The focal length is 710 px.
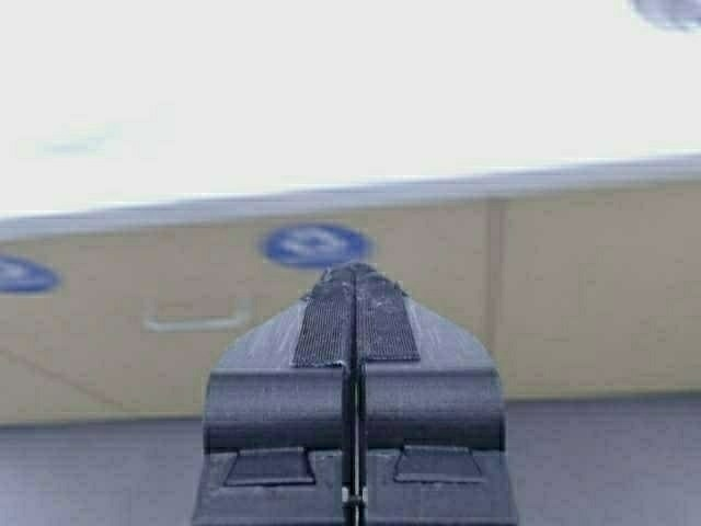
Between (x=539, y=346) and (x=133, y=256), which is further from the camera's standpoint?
(x=539, y=346)

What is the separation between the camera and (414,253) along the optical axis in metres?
0.591

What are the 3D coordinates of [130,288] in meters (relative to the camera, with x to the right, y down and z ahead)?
(-0.233, 0.040, 0.654)

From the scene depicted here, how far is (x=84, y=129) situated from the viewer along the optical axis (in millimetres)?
492

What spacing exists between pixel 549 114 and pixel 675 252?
178mm

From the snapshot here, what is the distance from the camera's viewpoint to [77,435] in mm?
1290

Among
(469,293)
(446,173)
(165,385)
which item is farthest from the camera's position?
(165,385)

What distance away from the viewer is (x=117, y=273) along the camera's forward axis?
0.621m

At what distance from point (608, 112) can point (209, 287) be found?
0.379 metres

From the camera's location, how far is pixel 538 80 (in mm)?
577

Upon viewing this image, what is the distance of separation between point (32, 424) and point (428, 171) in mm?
1143

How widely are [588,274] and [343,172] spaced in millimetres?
298

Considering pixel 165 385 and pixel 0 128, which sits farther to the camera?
pixel 165 385

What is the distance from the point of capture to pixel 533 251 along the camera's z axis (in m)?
0.594

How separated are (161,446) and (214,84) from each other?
3.100 feet

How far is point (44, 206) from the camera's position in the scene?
0.478 metres

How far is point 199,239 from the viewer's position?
0.555 metres

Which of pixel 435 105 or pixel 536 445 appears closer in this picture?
pixel 435 105

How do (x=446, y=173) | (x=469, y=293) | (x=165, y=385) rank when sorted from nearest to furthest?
(x=446, y=173)
(x=469, y=293)
(x=165, y=385)

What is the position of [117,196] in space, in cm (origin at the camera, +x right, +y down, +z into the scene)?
(-17.8, -3.3, 47.4)

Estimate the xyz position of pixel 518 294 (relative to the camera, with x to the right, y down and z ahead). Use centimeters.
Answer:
(13.3, 4.7, 68.1)

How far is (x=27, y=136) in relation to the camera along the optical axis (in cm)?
49.6

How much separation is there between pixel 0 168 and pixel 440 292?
38.7 centimetres
